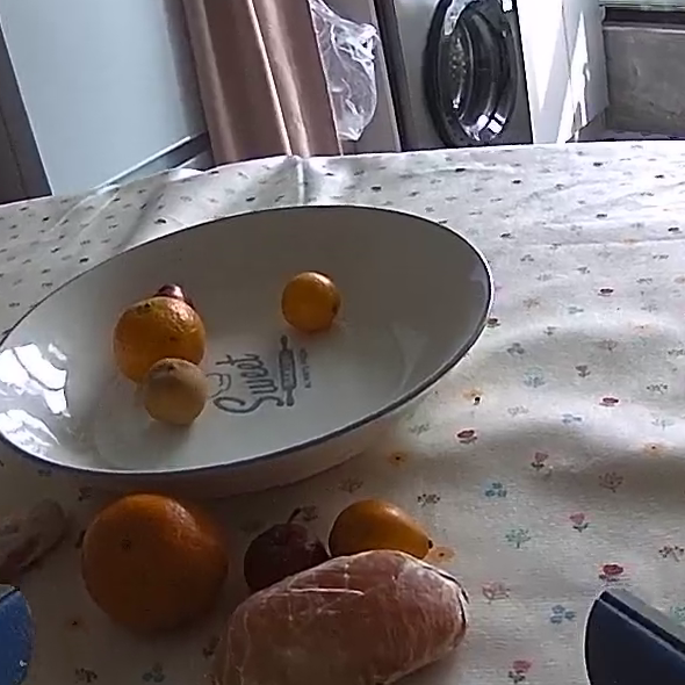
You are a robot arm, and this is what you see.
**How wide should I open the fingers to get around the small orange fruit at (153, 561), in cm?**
4.3 centimeters

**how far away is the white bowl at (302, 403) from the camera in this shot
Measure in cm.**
33.5 centimeters

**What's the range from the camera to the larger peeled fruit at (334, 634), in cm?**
21.9 centimeters

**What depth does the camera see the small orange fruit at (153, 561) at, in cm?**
23.9 centimeters

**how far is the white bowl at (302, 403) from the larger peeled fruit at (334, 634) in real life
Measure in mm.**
129 millimeters

